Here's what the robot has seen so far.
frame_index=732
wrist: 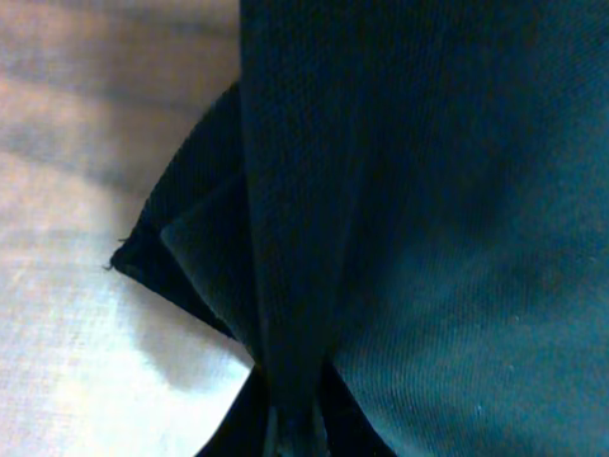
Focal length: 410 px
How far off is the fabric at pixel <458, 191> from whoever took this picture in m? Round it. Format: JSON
{"result_m": 0.08}
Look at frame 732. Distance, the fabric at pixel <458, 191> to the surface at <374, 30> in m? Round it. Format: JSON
{"result_m": 0.03}
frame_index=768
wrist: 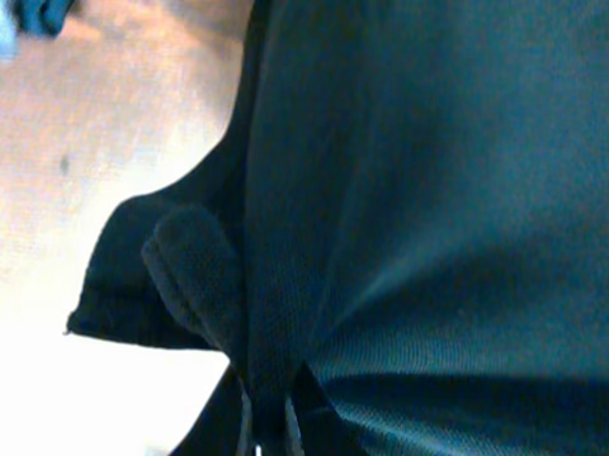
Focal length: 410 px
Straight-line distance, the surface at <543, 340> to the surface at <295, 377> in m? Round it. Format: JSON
{"result_m": 0.14}
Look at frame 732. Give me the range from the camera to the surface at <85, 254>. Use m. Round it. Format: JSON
{"result_m": 0.09}
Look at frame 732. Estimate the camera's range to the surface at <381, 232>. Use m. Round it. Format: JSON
{"result_m": 0.08}
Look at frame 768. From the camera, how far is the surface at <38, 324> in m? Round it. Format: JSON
{"result_m": 0.22}
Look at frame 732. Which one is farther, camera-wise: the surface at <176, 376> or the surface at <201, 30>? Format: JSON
{"result": "surface at <176, 376>"}
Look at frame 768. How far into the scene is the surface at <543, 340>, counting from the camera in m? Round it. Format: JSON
{"result_m": 0.18}
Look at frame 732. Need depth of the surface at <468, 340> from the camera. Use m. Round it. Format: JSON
{"result_m": 0.09}
